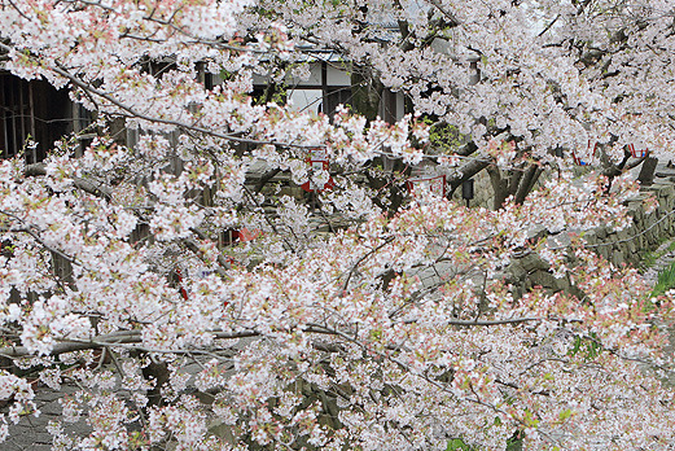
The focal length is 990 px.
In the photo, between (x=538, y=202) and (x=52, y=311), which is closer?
(x=52, y=311)

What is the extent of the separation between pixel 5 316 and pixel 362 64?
215 inches

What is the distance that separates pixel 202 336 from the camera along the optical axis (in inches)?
144

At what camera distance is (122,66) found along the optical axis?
387 centimetres

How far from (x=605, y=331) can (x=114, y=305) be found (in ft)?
6.42

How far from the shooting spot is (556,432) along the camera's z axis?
4.55m

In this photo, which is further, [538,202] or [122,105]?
[538,202]

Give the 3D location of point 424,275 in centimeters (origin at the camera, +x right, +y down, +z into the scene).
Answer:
(93, 53, 1048)

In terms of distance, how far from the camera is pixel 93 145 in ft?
16.0

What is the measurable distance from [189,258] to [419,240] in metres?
1.50

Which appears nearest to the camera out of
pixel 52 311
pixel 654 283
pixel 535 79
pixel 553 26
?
pixel 52 311

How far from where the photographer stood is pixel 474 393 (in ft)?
12.6

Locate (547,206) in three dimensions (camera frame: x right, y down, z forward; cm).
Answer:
(105, -10, 485)

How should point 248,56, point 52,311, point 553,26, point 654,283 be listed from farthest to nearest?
1. point 654,283
2. point 553,26
3. point 248,56
4. point 52,311

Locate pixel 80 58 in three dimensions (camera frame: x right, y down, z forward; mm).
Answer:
(-858, -557, 3511)

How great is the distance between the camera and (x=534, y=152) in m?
6.71

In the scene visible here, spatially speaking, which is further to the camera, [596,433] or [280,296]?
[596,433]

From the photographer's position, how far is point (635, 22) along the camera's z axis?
408 inches

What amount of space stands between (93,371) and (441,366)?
81.4 inches

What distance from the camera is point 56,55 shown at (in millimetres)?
3478

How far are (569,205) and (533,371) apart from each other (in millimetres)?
900

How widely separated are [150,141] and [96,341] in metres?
1.61

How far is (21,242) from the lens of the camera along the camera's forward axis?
407cm
